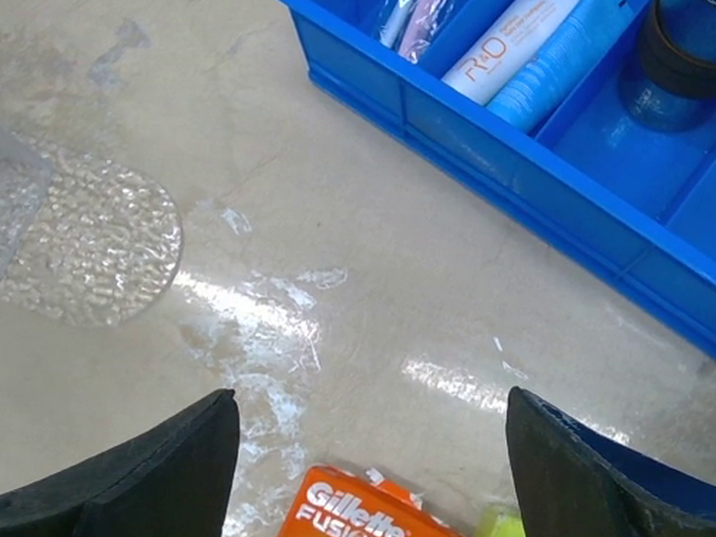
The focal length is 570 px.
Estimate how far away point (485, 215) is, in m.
0.366
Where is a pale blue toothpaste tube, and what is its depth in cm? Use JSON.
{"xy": [585, 36], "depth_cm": 35.3}
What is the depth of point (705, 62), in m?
0.296
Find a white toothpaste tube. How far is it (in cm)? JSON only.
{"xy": [530, 20], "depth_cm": 35.8}
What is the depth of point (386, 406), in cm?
34.9
